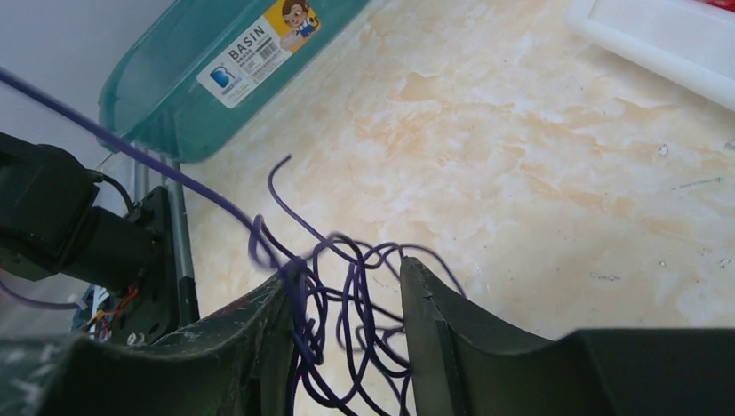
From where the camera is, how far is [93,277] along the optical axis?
322 millimetres

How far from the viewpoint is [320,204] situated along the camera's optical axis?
289 mm

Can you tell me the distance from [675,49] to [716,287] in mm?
101

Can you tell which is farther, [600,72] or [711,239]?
[600,72]

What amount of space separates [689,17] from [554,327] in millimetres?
143

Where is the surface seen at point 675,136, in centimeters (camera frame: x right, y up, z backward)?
(14.6, 3.4, -18.1)

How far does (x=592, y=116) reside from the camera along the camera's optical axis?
8.20 inches

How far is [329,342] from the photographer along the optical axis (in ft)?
0.740

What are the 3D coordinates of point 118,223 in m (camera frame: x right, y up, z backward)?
(-0.218, -0.014, -0.332)

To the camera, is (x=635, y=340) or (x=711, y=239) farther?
(x=711, y=239)

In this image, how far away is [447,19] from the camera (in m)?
0.320

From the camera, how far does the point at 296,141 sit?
0.347m

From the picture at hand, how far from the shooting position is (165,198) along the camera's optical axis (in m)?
0.412

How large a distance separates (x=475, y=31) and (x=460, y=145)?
0.356 ft

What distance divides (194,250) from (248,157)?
0.332 feet

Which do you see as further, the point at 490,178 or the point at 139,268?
the point at 139,268

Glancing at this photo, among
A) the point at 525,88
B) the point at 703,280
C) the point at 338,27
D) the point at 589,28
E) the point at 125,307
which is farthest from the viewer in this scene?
the point at 338,27

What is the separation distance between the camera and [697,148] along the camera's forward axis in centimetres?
17.3

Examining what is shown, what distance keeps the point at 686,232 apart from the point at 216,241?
1.055 feet

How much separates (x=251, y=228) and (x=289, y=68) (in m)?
0.181

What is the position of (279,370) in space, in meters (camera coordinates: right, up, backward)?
(-0.023, -0.043, -0.100)

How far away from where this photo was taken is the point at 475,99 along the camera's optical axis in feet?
0.852

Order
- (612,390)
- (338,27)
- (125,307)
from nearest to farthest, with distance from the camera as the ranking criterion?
1. (612,390)
2. (125,307)
3. (338,27)
